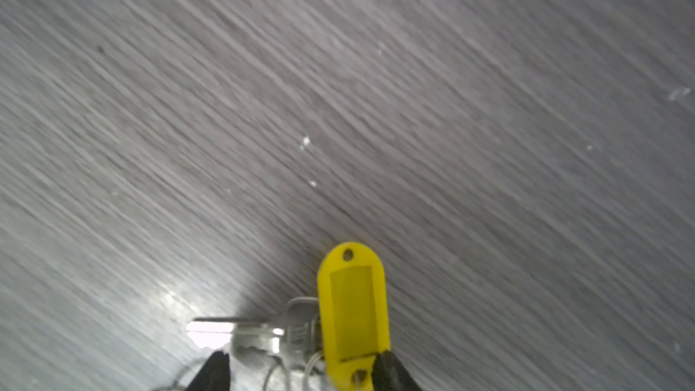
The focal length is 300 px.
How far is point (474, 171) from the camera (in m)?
0.094
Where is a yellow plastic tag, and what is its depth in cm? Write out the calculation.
Pixel: (351, 275)
Opposite edges: (321, 321), (387, 315)
Size in pixels = √((387 − 321)² + (321 − 315)²) = 66 px
Actual size ≈ 2.2 cm
Depth = focal length × actual size ÷ size in pixels = 300 × 2.2 ÷ 66 = 10.0 cm
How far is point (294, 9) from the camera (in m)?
0.091
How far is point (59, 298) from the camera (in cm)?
10.5
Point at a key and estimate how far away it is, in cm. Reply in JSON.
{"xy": [286, 335], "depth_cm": 10.3}
